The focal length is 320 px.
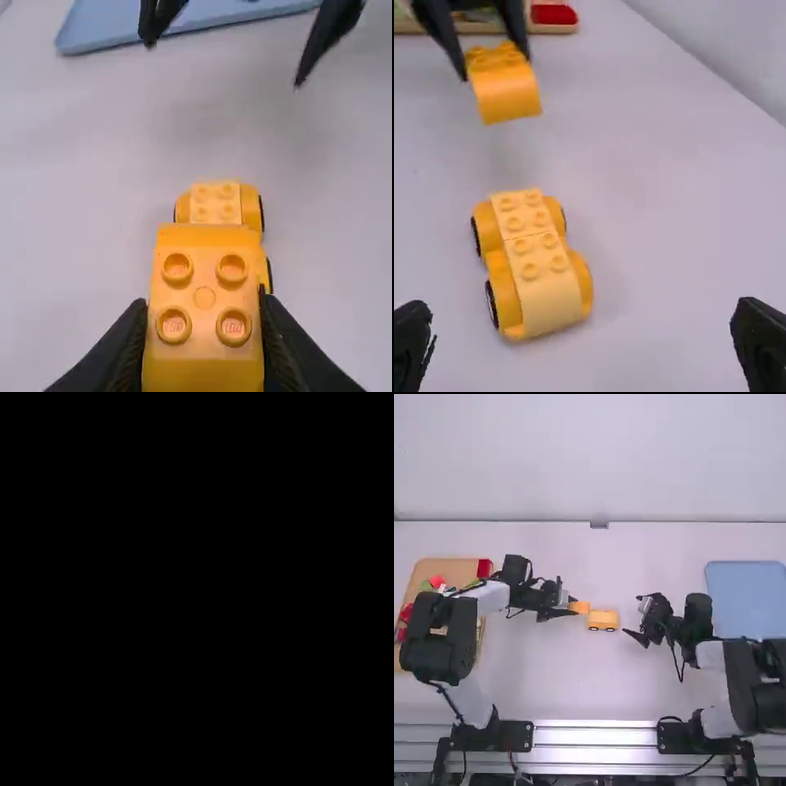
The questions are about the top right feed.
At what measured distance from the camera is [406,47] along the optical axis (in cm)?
38.4

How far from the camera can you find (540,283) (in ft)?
0.570

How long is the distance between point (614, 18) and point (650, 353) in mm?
582

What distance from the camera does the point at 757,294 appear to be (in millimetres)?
243

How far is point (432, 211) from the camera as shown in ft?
0.771

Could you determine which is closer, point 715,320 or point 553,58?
point 715,320

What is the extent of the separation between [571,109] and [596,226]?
0.164 m

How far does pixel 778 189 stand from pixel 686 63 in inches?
10.83

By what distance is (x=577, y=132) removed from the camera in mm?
334

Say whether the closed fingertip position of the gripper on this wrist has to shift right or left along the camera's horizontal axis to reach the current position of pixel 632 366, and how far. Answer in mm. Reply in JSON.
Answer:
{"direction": "right", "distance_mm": 28}

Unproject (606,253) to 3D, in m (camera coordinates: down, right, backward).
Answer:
(0.043, 0.012, -0.241)

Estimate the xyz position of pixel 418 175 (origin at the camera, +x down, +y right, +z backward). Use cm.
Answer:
(-1.6, -13.9, -25.5)

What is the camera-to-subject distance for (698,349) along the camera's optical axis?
0.205 metres

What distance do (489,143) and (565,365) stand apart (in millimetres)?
203

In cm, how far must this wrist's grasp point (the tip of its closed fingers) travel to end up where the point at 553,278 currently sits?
8.5

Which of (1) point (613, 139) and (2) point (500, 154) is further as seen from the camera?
(1) point (613, 139)

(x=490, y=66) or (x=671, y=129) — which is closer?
(x=490, y=66)

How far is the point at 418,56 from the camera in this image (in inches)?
14.75

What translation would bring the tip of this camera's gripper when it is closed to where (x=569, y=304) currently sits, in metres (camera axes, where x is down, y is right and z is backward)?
(0.024, -0.010, -0.083)

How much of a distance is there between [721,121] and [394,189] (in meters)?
0.371

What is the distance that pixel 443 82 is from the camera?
35.0cm

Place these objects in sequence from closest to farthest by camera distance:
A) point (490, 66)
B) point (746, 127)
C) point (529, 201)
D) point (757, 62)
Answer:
1. point (490, 66)
2. point (529, 201)
3. point (746, 127)
4. point (757, 62)

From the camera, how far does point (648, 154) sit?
0.333m

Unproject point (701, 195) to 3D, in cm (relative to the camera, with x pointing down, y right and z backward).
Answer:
(0.0, 10.5, -30.6)

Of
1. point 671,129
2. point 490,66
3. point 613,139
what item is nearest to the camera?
point 490,66

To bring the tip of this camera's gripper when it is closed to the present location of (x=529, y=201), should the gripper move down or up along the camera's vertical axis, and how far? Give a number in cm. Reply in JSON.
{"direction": "up", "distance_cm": 3.3}

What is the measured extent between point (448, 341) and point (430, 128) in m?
0.200
